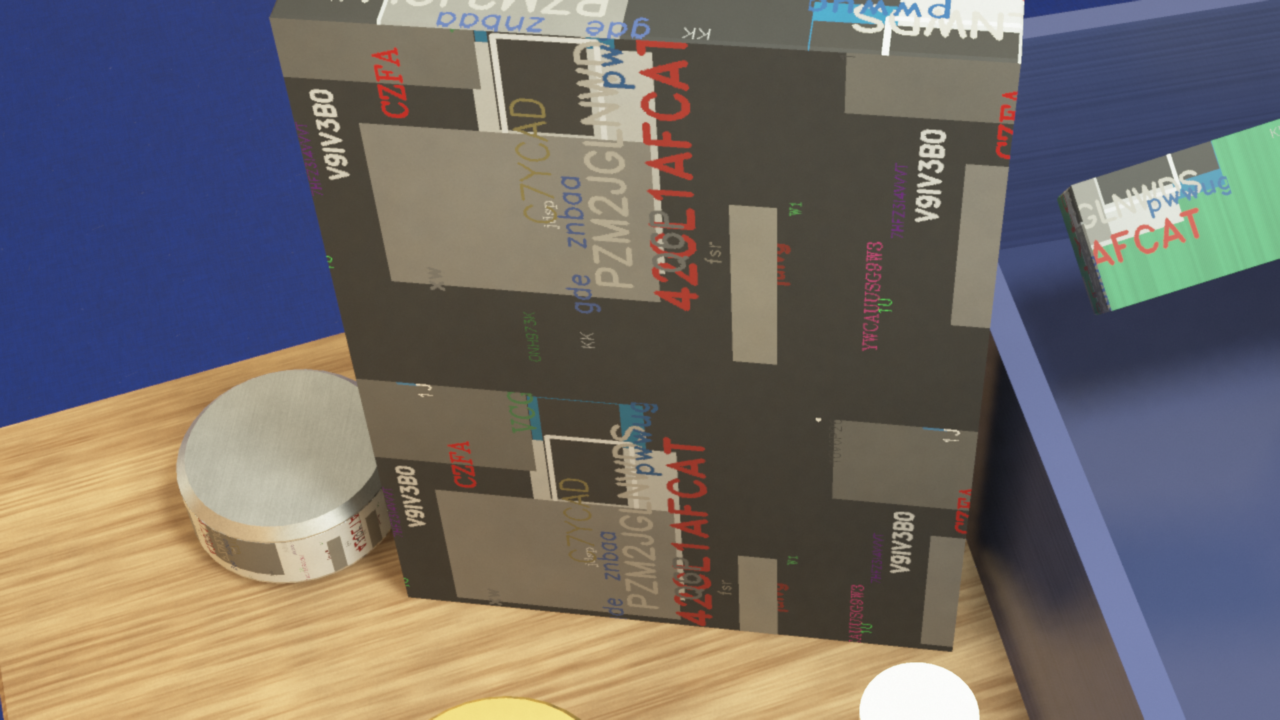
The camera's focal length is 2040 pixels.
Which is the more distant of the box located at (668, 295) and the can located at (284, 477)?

can

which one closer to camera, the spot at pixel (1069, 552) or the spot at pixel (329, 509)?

spot at pixel (1069, 552)

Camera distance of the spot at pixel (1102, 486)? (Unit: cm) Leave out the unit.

79.2

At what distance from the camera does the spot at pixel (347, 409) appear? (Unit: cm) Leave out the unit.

79.6

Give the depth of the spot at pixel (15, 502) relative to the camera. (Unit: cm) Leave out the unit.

81.9

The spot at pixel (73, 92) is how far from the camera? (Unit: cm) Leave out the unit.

242.7

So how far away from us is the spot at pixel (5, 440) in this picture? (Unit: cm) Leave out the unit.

84.0

